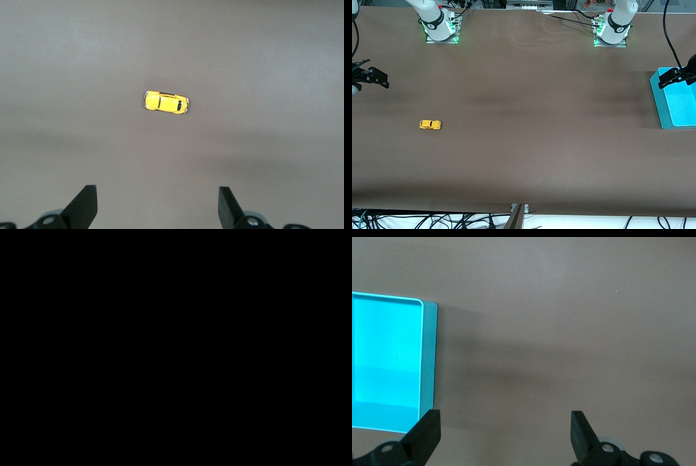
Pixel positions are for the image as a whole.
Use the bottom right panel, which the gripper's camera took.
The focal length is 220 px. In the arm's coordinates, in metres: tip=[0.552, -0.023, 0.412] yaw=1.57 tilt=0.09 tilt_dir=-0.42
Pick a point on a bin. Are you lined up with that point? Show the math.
Bin: pixel (429, 363)
Going straight down, the gripper lands at: (522, 327)
Offset right in the image ≈ -0.235 m
Offset up in the image ≈ -0.082 m
Image right, in the arm's axes = (cos(yaw), sin(yaw)) = (cos(1.57), sin(1.57)) = (0.001, 1.000)
Image up, in the arm's axes = (-sin(yaw), cos(yaw)) = (-1.000, 0.001)
Move = offset right × image right + offset up × image up = -0.235 × (0.001, 1.000) + (-0.082) × (-1.000, 0.001) = (0.082, -0.235) m
Target = tip + move = (0.552, -0.023) + (0.082, -0.235) = (0.634, -0.258) m
Length of the move = √(0.082² + (-0.235)²) = 0.249 m
Lined up (within 0.02 m)? 0.249 ≥ 0.02, so no
